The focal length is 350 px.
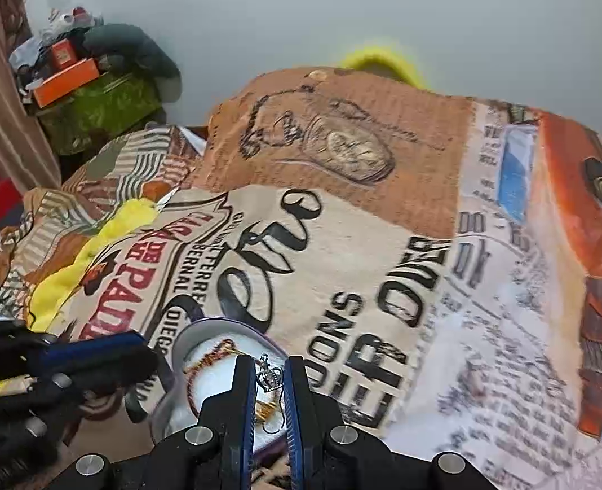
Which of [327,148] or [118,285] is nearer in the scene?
[118,285]

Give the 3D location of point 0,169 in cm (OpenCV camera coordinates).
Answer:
(-142.1, -41.9, 119.0)

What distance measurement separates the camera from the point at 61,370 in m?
0.110

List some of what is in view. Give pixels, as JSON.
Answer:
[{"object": "small silver crown earring", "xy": [271, 376]}]

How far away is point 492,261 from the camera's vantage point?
284 mm

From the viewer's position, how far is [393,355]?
0.224 metres

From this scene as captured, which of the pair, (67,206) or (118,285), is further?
(67,206)

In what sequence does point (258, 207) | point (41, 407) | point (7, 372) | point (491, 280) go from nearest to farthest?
1. point (41, 407)
2. point (7, 372)
3. point (491, 280)
4. point (258, 207)

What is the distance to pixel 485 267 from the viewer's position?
0.918 feet

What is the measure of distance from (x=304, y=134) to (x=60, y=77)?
3.965 ft

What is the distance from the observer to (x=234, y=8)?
44.25 inches

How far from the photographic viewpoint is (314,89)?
1.774ft

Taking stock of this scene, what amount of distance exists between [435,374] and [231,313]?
6.22 inches

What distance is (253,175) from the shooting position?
408 mm

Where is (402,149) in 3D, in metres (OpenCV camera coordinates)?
(0.151, -0.141, 0.486)

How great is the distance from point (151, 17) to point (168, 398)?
1.649 m

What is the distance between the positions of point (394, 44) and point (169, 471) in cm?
129.7

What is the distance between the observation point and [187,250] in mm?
293
